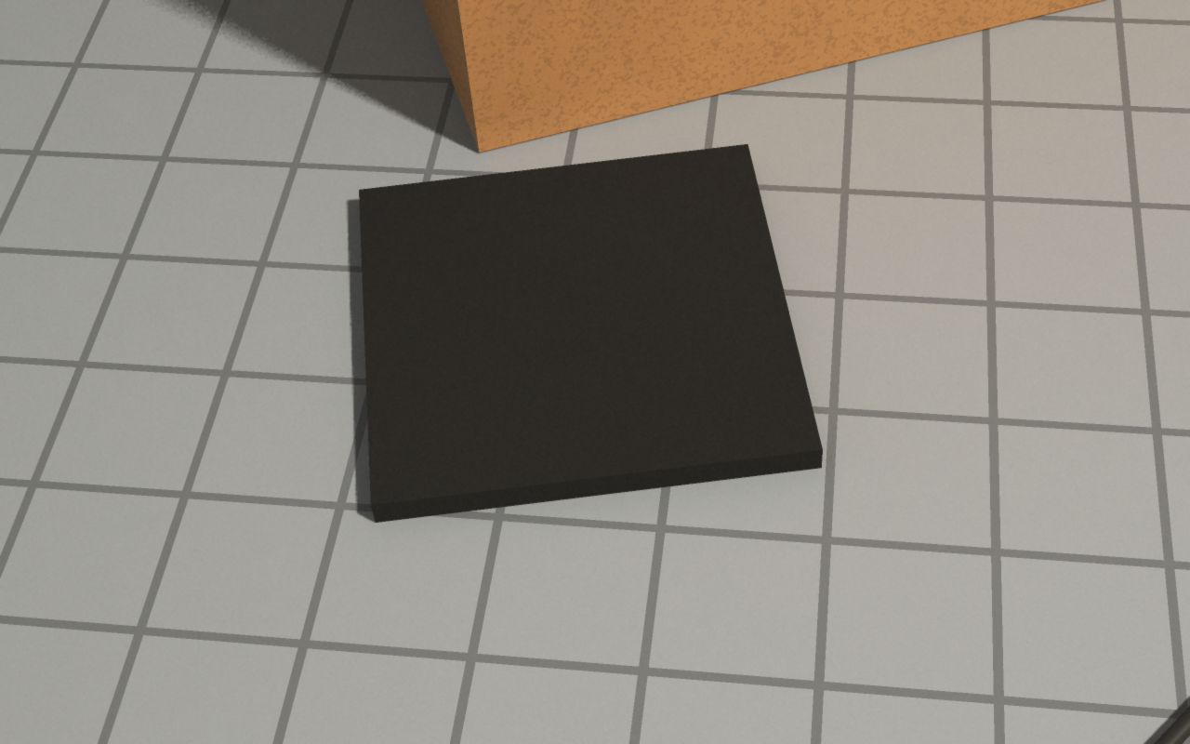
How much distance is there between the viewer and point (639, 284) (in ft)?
1.517

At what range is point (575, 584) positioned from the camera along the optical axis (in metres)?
0.413

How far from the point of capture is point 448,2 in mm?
486

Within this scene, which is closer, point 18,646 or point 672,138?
point 18,646

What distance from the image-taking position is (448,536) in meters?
0.424

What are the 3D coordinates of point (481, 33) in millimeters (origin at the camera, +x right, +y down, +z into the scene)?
(-30, -89, 476)

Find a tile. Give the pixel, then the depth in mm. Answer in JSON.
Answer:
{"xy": [576, 335], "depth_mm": 452}

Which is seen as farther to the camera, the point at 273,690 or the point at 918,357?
the point at 918,357

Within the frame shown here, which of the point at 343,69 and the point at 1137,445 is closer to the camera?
the point at 1137,445

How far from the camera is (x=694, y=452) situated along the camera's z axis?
42.6 centimetres

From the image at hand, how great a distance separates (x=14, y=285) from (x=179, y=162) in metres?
0.059

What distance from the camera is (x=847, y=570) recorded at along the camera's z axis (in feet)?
1.349

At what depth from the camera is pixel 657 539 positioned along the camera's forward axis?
1.377ft

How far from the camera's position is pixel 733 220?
47.5 centimetres

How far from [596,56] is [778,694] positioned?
190mm

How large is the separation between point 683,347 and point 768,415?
1.17 inches

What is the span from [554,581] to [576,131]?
15.1 cm

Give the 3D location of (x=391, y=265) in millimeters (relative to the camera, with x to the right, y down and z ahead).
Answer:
(-53, -28, 471)
